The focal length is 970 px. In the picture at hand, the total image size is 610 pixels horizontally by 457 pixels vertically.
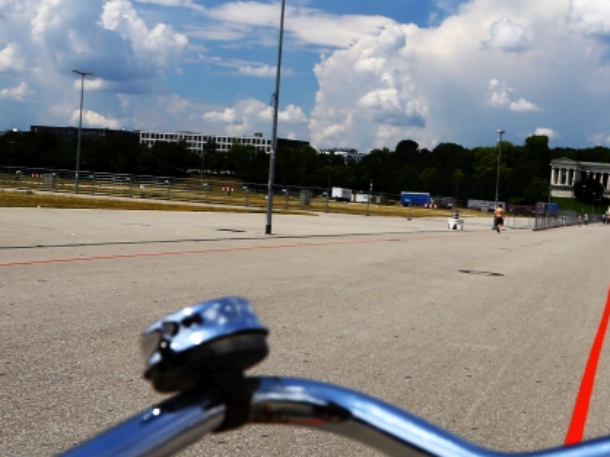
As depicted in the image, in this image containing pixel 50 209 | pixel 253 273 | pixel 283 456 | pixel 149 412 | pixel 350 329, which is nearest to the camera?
pixel 149 412

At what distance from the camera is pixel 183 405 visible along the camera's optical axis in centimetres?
104

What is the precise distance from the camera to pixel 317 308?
470 inches

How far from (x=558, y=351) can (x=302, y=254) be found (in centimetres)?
1193

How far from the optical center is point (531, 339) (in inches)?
426

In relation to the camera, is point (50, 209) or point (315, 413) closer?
point (315, 413)

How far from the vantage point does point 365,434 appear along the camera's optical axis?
117 centimetres

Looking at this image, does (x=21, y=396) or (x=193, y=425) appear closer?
(x=193, y=425)

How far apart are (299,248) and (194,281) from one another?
32.2 feet

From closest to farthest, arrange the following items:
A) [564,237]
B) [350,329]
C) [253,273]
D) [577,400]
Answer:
[577,400] → [350,329] → [253,273] → [564,237]

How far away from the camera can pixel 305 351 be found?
8835mm

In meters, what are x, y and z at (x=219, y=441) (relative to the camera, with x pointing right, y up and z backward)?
(-0.52, -1.30, -5.88)

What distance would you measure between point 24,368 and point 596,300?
1144 centimetres

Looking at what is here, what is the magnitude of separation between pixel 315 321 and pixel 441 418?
14.2ft

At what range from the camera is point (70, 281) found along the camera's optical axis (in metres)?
13.3

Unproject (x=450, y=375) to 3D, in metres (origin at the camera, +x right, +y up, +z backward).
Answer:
(1.24, -1.26, -8.19)

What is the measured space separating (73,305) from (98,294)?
46.0 inches

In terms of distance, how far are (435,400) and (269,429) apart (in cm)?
152

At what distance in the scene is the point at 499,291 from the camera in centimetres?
1628

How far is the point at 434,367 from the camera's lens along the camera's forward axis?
8.54m

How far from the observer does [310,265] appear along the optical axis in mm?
18815

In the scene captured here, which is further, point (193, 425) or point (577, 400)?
point (577, 400)

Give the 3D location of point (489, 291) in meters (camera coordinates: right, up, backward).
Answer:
(3.08, -1.05, -16.10)
